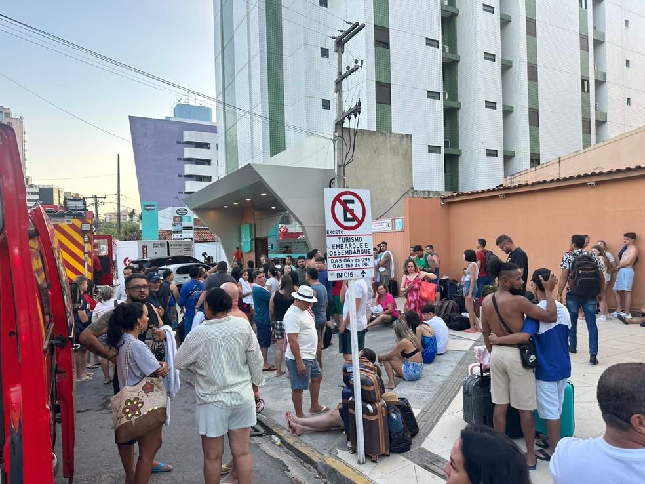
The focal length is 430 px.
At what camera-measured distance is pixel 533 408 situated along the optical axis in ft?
12.2

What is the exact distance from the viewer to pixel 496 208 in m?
12.5

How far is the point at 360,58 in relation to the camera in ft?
83.3

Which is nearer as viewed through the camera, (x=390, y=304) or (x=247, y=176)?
(x=390, y=304)

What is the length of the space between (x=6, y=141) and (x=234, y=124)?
35.6 meters

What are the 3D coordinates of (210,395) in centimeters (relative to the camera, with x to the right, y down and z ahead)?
(-89, 121, 341)

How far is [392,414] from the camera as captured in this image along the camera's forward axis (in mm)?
4285

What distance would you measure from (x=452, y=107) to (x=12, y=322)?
102ft

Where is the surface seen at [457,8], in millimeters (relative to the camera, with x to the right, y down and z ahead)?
(9263, -16070, 29797)

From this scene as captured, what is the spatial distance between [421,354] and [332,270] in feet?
10.9

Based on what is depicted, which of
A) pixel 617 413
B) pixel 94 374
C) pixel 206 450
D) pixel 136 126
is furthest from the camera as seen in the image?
pixel 136 126

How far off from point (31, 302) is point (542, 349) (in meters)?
3.85

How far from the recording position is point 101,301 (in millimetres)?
6855

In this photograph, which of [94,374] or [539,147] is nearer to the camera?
[94,374]

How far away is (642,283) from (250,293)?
26.7ft

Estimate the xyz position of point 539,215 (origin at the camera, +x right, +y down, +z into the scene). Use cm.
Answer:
(565, -69, 1127)

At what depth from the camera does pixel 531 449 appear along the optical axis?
381 cm

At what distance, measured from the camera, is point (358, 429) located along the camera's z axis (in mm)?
4117

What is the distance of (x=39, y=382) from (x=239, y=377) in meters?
1.44

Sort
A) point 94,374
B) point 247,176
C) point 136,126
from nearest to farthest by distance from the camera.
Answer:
point 94,374 < point 247,176 < point 136,126

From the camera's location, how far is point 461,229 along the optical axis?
13.9 m

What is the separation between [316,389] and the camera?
5.33 meters
